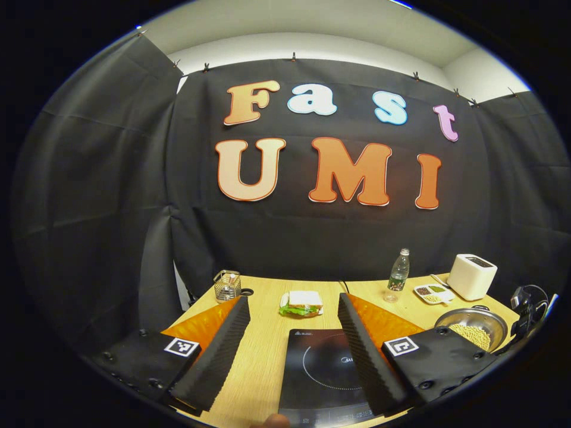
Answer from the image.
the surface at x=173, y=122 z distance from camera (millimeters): 800
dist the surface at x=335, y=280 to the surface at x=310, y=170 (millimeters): 591
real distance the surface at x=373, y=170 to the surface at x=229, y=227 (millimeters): 702
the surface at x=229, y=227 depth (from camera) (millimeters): 841
